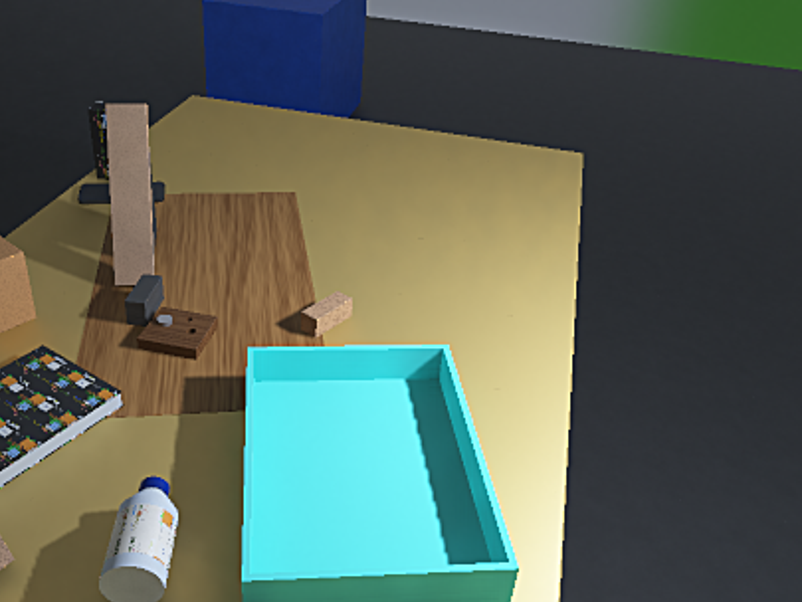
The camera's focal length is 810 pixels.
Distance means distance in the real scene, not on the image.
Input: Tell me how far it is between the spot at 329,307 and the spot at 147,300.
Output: 0.244 meters
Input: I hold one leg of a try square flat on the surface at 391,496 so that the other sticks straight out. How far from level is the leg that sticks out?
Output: 90°
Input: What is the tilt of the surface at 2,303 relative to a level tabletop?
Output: 90°
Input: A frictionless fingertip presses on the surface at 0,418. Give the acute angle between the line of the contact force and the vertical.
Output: 0°
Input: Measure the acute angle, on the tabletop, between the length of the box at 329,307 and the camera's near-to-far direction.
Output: 34°
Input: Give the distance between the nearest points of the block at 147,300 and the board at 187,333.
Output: 0.010 meters
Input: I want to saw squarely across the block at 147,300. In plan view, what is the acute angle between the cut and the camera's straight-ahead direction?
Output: 85°
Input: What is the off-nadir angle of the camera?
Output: 57°
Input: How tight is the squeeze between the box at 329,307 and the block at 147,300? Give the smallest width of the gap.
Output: 0.205 meters
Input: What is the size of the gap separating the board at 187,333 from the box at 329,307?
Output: 0.113 meters
